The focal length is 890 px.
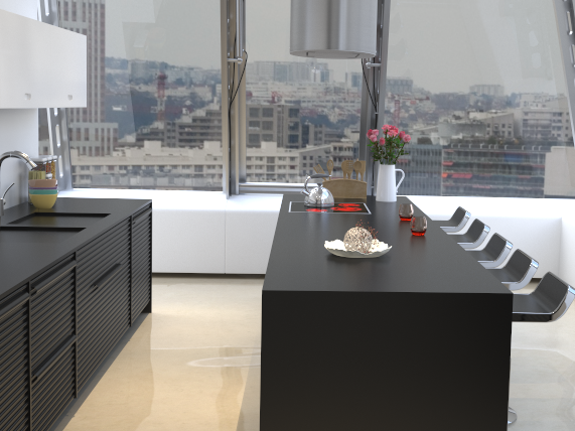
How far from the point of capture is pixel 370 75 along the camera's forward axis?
7.86 meters

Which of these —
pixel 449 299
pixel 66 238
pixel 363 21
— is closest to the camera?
pixel 449 299

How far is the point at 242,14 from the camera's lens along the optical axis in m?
7.61

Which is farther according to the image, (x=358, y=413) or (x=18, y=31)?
(x=18, y=31)

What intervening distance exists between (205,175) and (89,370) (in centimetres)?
381

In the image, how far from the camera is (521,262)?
14.7 feet

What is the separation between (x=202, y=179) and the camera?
27.9 feet

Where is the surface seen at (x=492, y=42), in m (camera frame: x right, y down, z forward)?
(1.86, -1.56, 7.92)

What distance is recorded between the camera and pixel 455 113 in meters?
8.19

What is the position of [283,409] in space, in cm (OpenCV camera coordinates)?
(-1, 77, 361)

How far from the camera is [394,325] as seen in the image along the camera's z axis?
356cm

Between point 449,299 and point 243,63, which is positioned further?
point 243,63

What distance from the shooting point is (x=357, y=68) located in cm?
805

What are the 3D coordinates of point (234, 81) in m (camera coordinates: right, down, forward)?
(-0.48, -1.21, 8.11)

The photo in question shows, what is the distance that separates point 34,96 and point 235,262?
311 centimetres

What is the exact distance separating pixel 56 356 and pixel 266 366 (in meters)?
1.13

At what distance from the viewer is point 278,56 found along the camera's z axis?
8.03 meters

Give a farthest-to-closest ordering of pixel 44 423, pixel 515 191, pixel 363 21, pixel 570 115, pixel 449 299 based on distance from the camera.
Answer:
pixel 515 191 → pixel 570 115 → pixel 363 21 → pixel 44 423 → pixel 449 299

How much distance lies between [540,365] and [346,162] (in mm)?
2357

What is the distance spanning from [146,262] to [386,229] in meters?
2.05

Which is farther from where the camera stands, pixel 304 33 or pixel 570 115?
pixel 570 115

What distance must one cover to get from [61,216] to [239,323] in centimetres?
150

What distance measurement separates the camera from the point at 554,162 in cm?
835
